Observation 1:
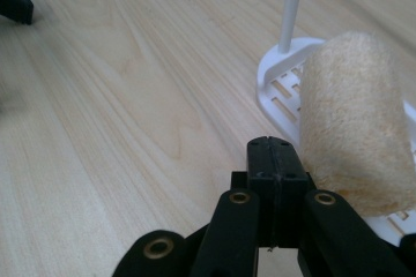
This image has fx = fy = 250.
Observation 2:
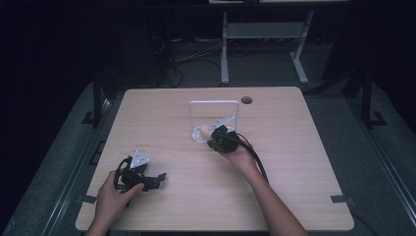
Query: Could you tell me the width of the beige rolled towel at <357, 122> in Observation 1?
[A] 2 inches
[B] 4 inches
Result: A
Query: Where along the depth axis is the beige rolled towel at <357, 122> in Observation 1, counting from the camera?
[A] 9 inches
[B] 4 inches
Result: B
